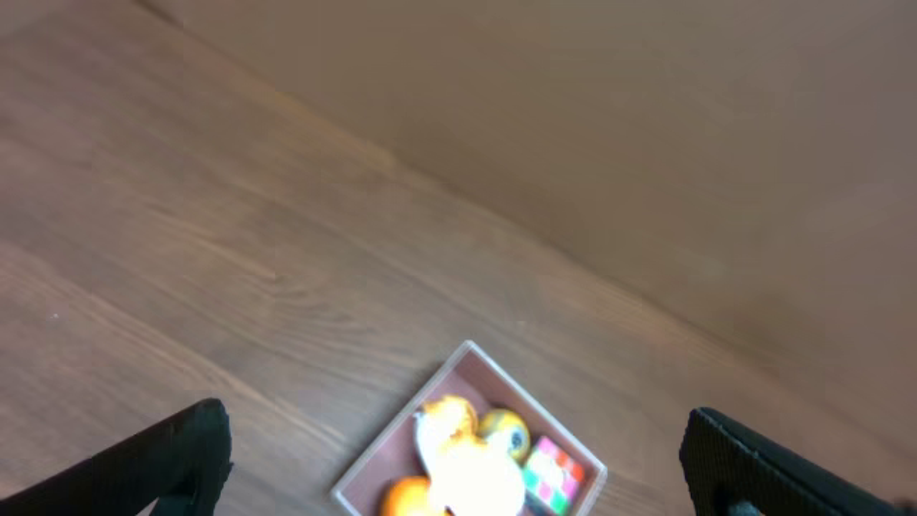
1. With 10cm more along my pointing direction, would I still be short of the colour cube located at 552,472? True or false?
True.
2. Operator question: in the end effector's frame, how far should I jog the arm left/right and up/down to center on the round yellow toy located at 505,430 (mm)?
You'd move 47mm right and 305mm down.
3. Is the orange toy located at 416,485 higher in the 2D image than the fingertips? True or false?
False.
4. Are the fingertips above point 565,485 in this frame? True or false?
True.
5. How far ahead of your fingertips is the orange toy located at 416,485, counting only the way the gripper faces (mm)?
Close to 235mm.
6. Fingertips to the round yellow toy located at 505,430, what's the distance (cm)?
The round yellow toy located at 505,430 is 42.3cm away.
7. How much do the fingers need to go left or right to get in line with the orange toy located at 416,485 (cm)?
Probably 4.3cm left.
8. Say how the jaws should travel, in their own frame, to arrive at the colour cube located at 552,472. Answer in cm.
The gripper should go 9.6cm right, 34.0cm down and 26.7cm forward.
